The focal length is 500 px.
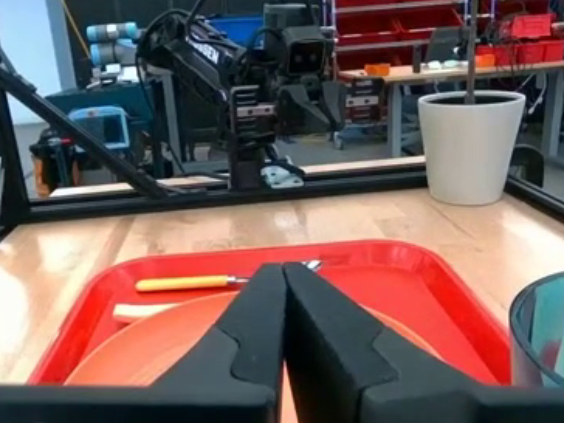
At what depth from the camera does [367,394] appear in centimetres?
5.9

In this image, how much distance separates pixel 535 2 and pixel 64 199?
157.93 inches

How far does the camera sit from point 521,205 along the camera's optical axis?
658 millimetres

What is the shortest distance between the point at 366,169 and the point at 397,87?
2.666m

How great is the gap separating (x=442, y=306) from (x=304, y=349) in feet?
1.271

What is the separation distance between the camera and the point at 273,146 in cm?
75.3

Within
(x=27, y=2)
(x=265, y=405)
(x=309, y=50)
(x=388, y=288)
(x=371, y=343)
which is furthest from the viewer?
(x=27, y=2)

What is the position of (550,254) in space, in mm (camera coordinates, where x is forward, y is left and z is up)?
(527, -264, -42)

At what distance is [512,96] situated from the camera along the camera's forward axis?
0.657 meters

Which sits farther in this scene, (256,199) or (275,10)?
(256,199)

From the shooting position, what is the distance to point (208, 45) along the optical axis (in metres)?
0.720

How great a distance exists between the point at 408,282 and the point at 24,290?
14.87 inches

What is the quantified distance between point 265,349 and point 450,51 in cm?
385.7

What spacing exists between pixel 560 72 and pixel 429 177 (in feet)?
10.106

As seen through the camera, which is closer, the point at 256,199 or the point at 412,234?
the point at 412,234

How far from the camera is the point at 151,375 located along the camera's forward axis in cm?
34.2

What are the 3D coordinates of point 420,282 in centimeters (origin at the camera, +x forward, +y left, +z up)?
(48.4, -12.7, -6.6)

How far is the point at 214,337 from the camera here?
2.78 inches

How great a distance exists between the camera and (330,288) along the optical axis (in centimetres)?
9.1

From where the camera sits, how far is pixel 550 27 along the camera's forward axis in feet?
10.299

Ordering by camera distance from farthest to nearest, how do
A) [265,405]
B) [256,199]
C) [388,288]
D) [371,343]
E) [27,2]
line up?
[27,2] → [256,199] → [388,288] → [371,343] → [265,405]

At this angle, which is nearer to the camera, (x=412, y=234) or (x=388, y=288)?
(x=388, y=288)

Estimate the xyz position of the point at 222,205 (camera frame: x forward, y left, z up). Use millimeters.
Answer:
(717, 87, 9)
